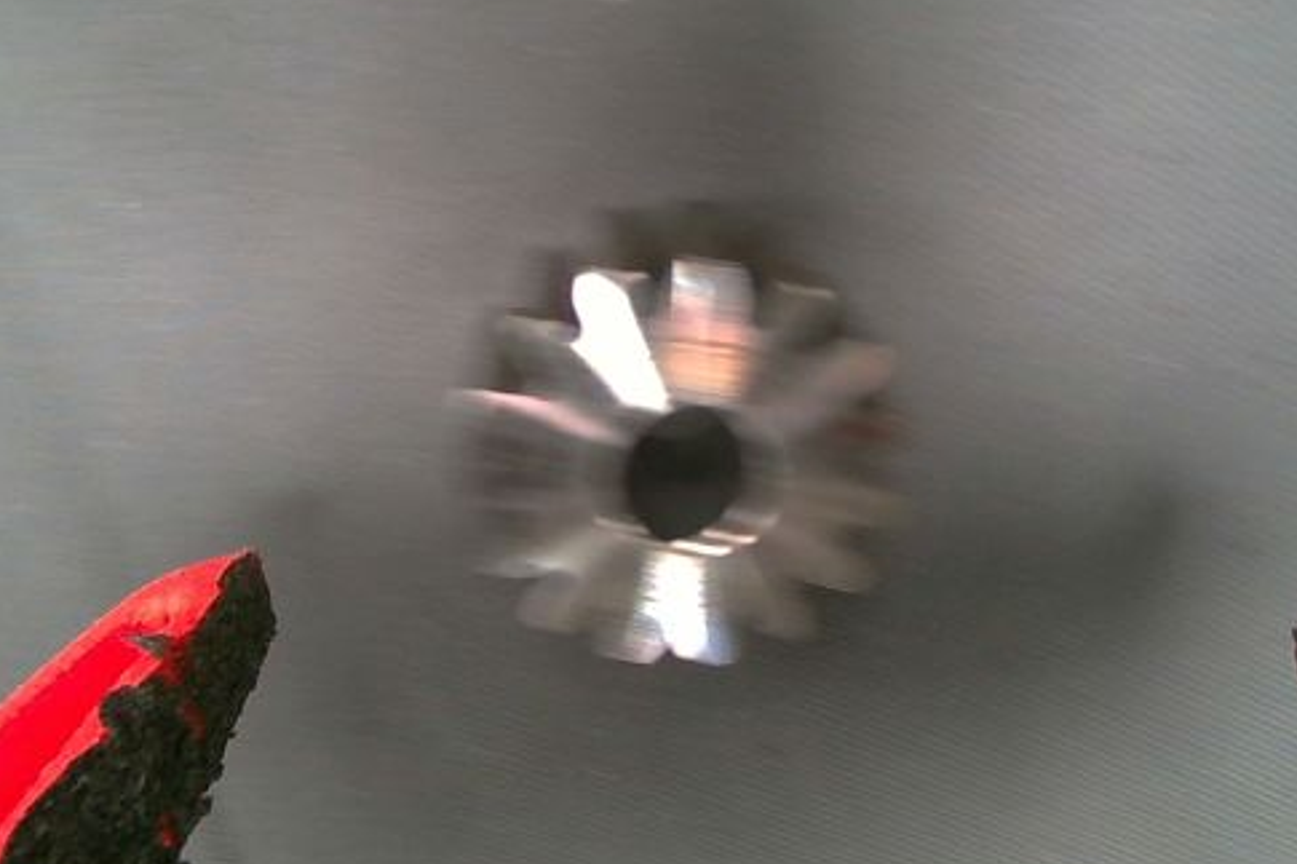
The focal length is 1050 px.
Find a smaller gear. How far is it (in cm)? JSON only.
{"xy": [680, 389], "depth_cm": 9.7}
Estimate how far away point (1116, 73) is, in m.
0.118
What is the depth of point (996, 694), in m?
0.146
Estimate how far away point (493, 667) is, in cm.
13.5
